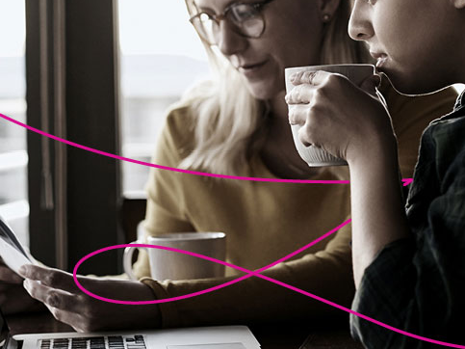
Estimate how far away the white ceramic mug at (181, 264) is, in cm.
115.7
